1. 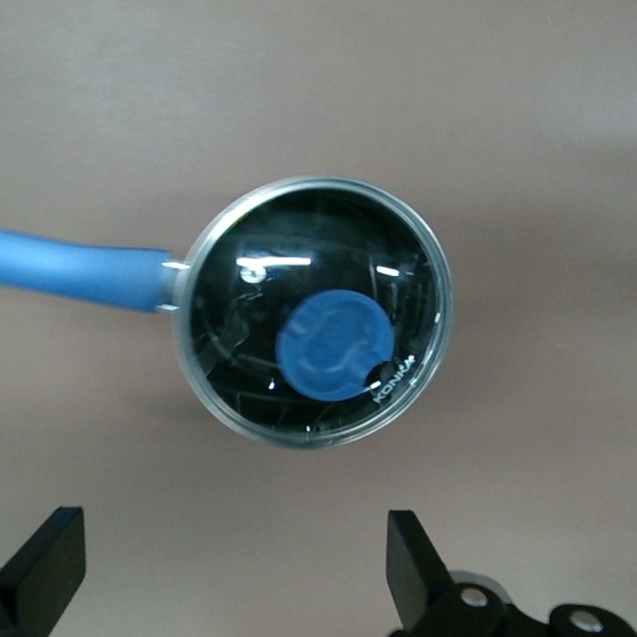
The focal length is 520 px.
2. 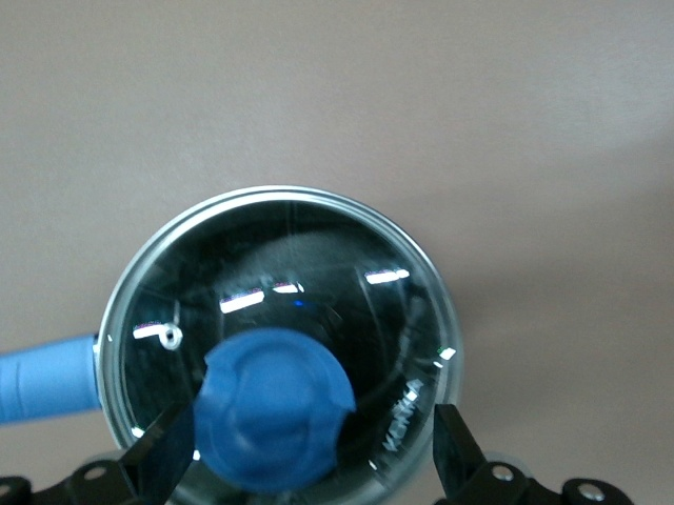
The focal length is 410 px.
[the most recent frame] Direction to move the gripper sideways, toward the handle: left.
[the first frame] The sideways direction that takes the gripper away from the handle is right.
